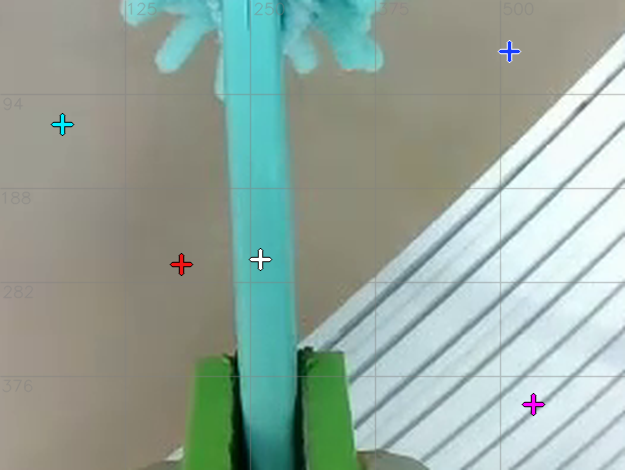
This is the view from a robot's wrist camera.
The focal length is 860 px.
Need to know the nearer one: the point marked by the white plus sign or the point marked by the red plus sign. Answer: point marked by the white plus sign
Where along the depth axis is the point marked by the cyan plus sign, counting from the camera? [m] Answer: 0.367
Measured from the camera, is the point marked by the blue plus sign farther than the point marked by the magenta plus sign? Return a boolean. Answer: false
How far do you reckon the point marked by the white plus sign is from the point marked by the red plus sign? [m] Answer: 0.265
